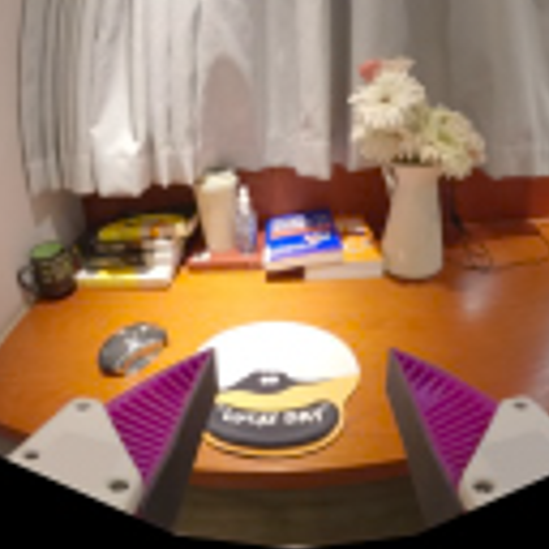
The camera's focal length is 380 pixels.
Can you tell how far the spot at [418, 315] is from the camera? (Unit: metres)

Roughly 0.520m

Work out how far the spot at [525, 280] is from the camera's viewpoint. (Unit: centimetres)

Roughly 54.4cm

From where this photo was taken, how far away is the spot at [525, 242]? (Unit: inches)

Roughly 25.6in

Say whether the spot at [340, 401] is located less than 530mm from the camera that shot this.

Yes

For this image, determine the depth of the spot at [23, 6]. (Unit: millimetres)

Roughly 464mm

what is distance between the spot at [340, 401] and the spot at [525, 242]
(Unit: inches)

Roughly 21.6in

